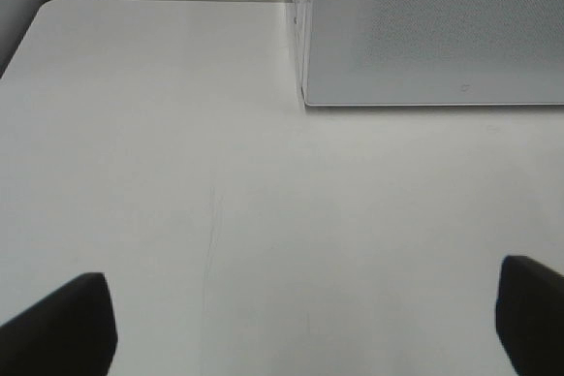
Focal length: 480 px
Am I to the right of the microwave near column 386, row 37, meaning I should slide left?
nope
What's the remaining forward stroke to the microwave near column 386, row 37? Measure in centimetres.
39.4
